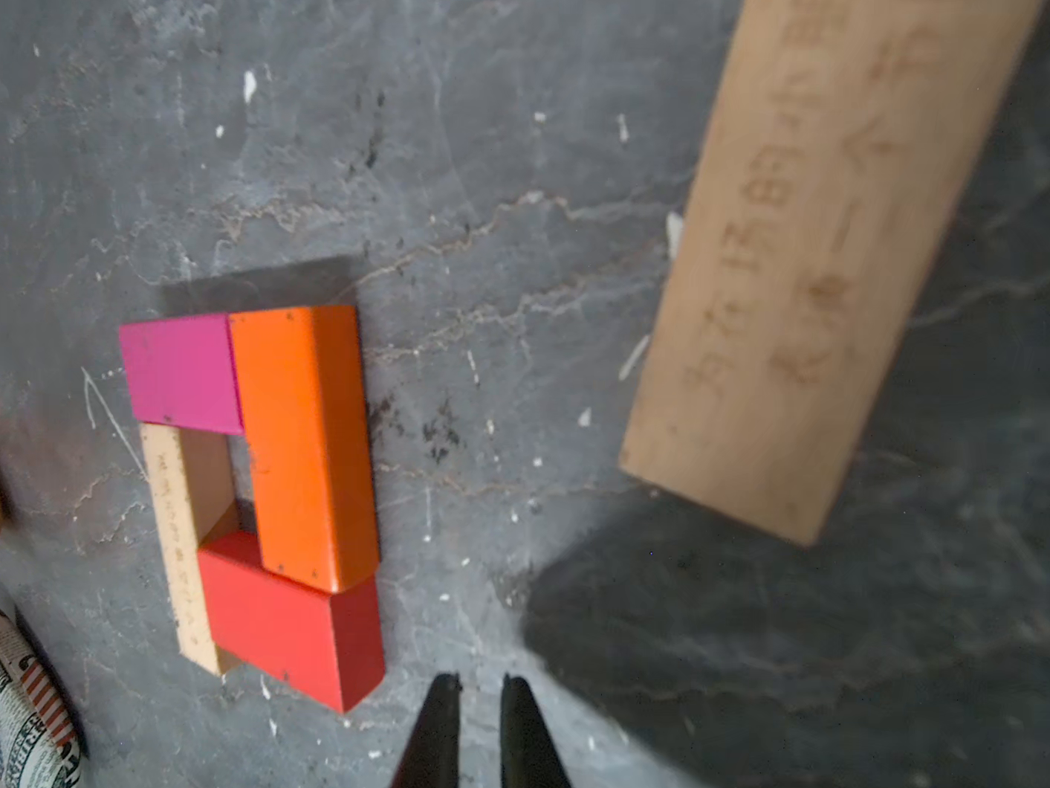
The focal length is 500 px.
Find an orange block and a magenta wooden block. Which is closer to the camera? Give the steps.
Orange block: at (296, 349), depth: about 10.6 cm
Magenta wooden block: at (177, 351), depth: about 13.3 cm
Compare the depths: 10.6 < 13.3
Closer to the camera: orange block
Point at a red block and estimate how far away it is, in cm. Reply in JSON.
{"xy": [305, 633], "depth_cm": 12.3}
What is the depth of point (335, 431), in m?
0.110
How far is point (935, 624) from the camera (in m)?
0.066
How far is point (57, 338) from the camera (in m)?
0.221
